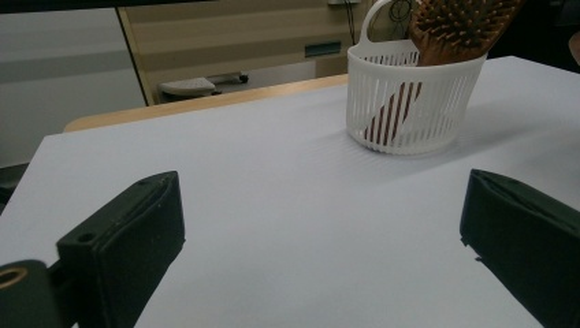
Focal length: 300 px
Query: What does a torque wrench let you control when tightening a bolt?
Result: The amount of torque applied
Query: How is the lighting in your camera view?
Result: Dim and slightly grainy
Query: dist pixel <242, 69> to the basket at <402, 103>? Give it in cm.
Result: Around 130.4 centimetres, point to point.
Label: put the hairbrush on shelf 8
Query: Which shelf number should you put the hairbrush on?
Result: The hairbrush should go on shelf 8.
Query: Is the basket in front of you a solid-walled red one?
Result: No, it is white with slotted sides.
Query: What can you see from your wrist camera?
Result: A table, a slotted container, a hairbrush and dark gripper fingers
